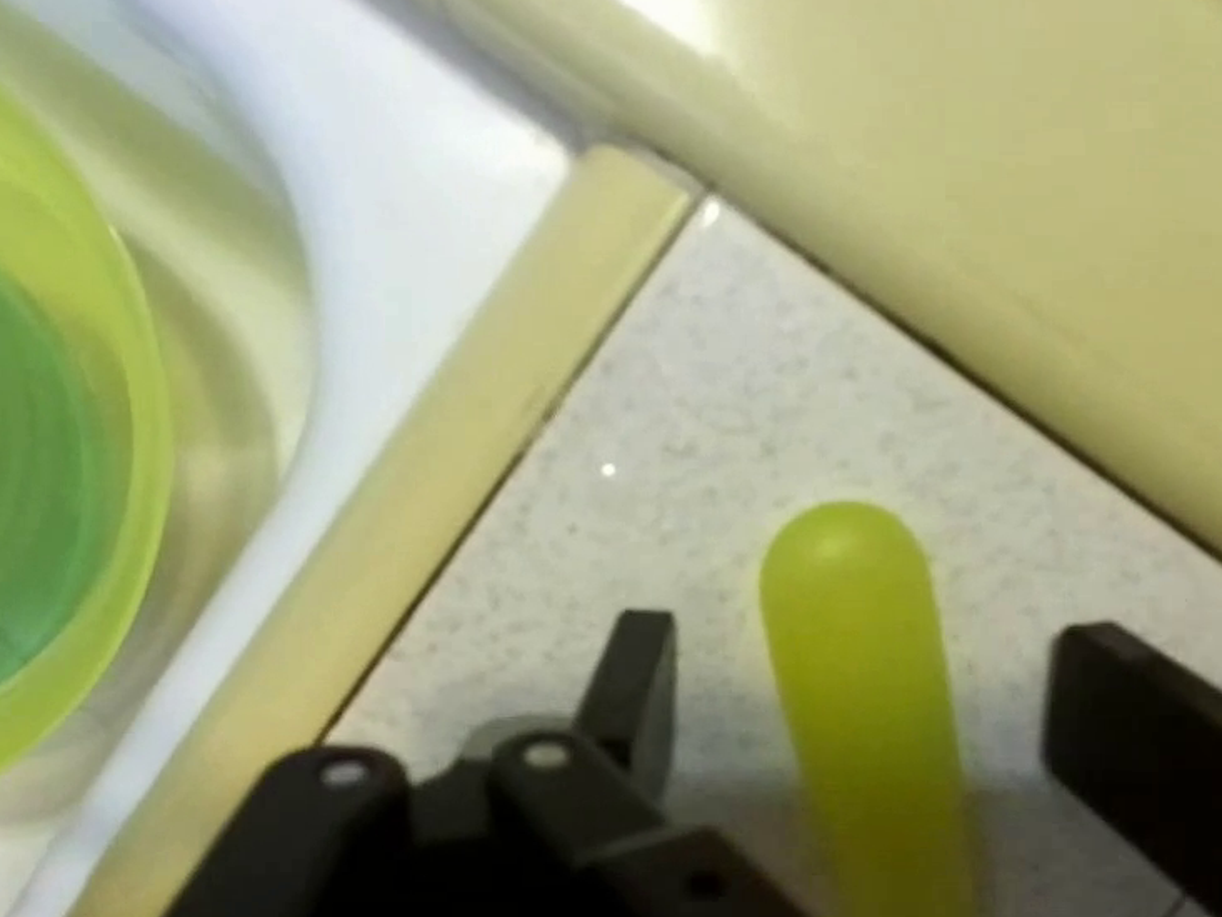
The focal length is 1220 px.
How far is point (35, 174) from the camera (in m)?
0.278
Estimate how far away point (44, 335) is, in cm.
28.8
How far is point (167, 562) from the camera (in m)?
0.328
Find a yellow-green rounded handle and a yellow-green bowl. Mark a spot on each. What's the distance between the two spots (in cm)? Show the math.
Yellow-green rounded handle: at (866, 691), depth ≈ 16.3 cm
Yellow-green bowl: at (124, 494), depth ≈ 28.8 cm
Difference in the image plane ≈ 15.4 cm
Depth difference = 28.8 - 16.3 = 12.5 cm
Total distance = sqrt(difference in the image plane^2 + depth difference^2) = sqrt(15.4^2 + 12.5^2) = 19.8 cm
